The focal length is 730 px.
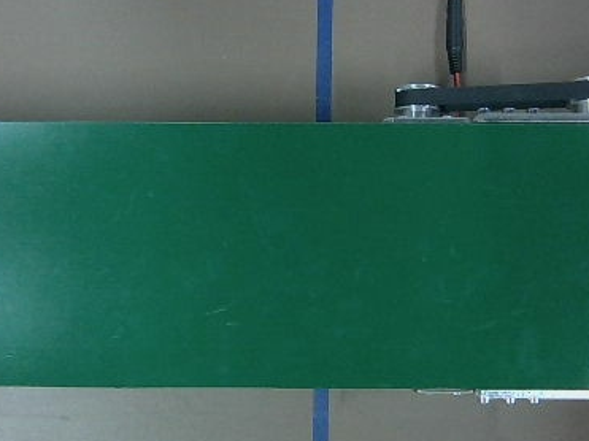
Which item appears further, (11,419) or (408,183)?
(11,419)

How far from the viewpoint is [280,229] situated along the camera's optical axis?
41.2 centimetres

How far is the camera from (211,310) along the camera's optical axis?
40.8 cm

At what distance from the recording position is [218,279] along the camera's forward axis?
410mm

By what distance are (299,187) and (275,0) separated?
0.143m

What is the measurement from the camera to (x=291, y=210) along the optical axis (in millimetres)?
413

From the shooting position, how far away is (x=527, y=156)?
419 millimetres

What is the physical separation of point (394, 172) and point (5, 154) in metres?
0.218

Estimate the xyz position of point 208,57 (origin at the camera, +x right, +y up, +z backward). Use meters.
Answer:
(-0.056, 0.105, -0.478)

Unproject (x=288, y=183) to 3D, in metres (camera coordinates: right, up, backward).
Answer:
(-0.004, 0.021, -0.413)

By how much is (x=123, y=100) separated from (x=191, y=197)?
4.14 inches

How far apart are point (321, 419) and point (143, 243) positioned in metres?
0.167

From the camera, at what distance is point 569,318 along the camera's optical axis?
416 millimetres

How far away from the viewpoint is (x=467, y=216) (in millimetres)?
417

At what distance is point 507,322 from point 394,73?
17.6cm

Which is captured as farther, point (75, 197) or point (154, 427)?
point (154, 427)

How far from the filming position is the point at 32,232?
15.99 inches

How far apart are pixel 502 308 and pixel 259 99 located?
20.0 centimetres

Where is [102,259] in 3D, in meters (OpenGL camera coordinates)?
(-0.108, -0.022, -0.407)

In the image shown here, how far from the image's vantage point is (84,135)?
408 mm
